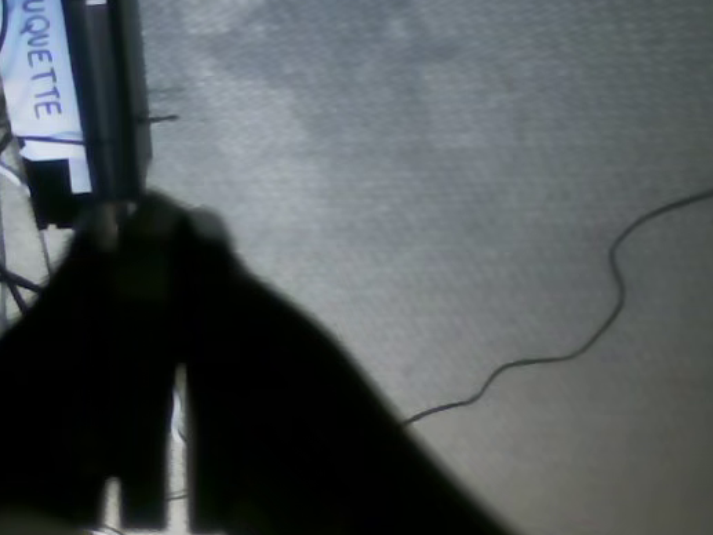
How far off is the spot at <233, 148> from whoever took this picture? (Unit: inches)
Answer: 28.5
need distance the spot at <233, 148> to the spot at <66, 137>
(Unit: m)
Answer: 0.166
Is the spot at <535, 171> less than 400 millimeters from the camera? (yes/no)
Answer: No.
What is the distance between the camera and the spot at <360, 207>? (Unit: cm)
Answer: 79.3
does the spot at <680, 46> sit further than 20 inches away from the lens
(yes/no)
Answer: Yes.
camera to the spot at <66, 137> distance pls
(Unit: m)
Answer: 0.619
